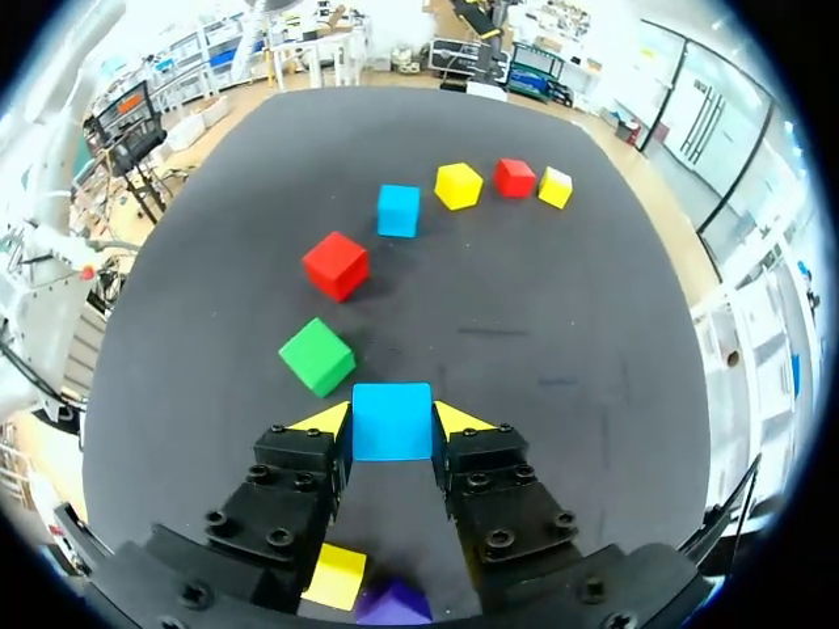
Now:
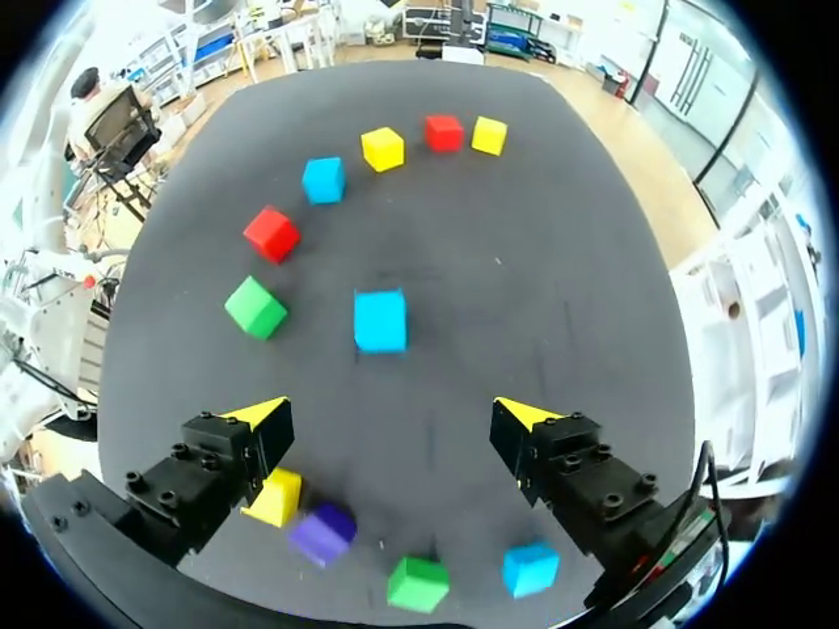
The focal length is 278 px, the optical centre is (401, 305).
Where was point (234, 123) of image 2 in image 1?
[274, 129]
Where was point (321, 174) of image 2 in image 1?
[398, 204]
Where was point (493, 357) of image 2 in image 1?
[572, 420]
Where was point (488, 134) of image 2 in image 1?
[555, 185]
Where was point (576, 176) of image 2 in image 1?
[627, 235]
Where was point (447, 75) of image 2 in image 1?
[499, 114]
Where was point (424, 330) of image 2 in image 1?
[511, 394]
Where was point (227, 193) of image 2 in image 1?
[269, 204]
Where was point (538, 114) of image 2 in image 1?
[587, 167]
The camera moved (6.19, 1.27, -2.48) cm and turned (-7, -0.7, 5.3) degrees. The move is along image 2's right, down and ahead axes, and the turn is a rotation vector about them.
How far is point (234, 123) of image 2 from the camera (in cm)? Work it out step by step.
Same point in image 1: (274, 129)
Lens distortion: too large to triangulate
Depth: about 32.0 cm
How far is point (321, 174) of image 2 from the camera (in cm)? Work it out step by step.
Same point in image 1: (398, 204)
Lens distortion: too large to triangulate
Depth: about 21.3 cm
